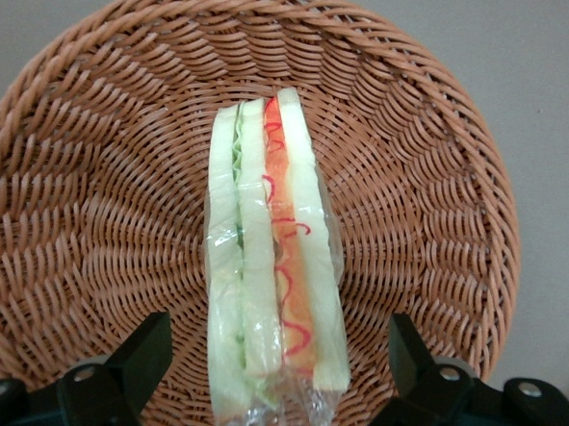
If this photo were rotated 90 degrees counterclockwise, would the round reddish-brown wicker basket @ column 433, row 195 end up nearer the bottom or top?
top
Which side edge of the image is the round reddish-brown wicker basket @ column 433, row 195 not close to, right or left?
left
